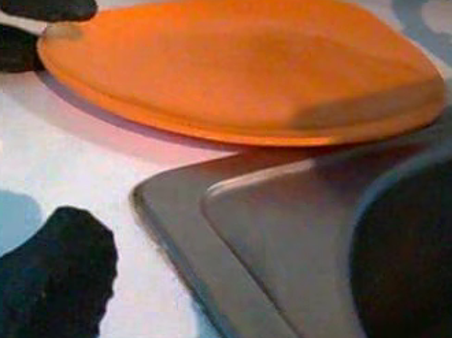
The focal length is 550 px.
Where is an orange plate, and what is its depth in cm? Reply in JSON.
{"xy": [273, 69], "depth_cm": 33.5}
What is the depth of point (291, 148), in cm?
26.6
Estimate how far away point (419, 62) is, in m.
0.338
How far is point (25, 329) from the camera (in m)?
0.067
